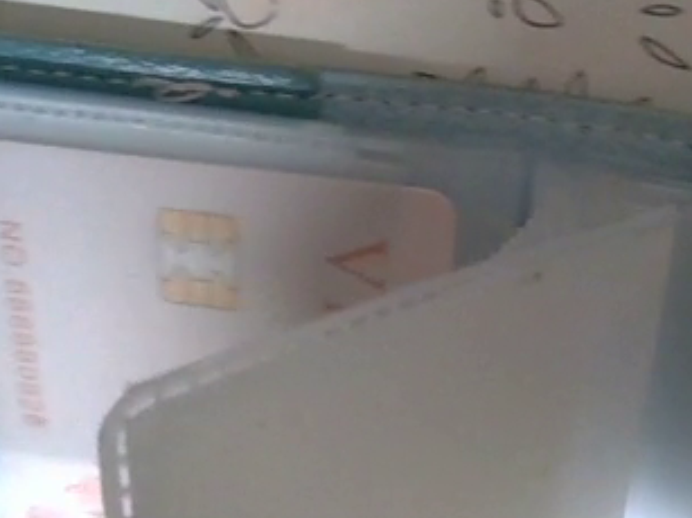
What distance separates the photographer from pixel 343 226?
0.101 m

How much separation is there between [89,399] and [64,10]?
0.157 ft

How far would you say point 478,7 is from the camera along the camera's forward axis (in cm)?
9.1

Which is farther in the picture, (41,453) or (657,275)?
(41,453)

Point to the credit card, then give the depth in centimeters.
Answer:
(192,309), 10.9 centimeters

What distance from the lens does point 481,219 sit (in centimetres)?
9.6

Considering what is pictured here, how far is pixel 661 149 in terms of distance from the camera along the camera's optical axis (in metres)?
0.090

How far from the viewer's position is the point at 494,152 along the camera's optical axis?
0.095 m

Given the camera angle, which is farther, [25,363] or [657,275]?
[25,363]

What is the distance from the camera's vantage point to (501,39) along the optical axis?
9.2cm

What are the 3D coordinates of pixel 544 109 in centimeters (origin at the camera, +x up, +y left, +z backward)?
(1.6, -2.1, -9.3)

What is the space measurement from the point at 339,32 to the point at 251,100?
0.012 m

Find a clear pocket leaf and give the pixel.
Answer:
(395, 512)

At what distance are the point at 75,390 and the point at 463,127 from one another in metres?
0.060

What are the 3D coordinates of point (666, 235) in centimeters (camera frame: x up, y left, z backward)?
(0.3, -3.4, -9.0)

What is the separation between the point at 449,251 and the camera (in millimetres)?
97

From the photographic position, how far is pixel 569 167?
0.093 metres
